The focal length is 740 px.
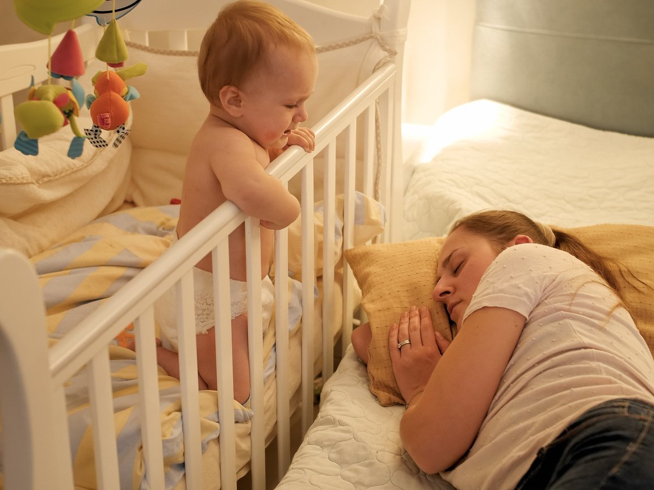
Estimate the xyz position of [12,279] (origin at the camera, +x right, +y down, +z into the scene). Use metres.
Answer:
(-0.25, 0.03, 0.60)

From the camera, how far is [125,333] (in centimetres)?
144

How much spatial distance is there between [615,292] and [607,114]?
1.39 meters

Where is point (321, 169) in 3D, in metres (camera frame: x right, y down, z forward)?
(-0.01, -0.20, 1.92)

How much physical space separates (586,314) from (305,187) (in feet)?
1.74

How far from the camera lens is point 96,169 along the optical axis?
184 centimetres

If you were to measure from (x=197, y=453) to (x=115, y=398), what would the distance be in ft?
0.63

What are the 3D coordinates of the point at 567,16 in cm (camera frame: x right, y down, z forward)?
(78, -74, 240)

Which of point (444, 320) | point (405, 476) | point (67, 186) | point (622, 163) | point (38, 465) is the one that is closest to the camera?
point (38, 465)

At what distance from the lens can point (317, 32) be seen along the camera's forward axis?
1881mm

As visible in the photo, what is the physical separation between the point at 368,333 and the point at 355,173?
0.38 metres

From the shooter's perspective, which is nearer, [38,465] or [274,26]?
[38,465]

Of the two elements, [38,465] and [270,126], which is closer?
[38,465]

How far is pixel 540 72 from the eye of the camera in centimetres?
249

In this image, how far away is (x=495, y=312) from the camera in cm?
109

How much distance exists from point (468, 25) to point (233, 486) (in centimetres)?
192

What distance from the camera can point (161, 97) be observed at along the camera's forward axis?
6.61 feet

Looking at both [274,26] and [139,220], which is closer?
[274,26]

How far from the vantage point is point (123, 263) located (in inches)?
64.2

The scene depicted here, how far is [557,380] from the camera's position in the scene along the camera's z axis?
3.34ft

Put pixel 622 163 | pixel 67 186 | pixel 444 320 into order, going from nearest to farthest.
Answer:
pixel 444 320, pixel 67 186, pixel 622 163

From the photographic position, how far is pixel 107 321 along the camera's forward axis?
784 millimetres

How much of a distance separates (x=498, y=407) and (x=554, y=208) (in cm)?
114
